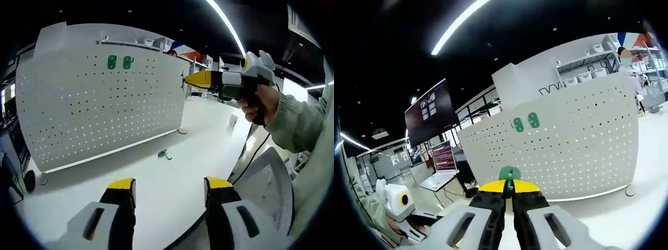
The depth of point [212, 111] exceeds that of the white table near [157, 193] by 88.0 cm.
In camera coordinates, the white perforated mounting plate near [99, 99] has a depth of 27.0 cm.
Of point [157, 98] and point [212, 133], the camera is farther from point [212, 133].
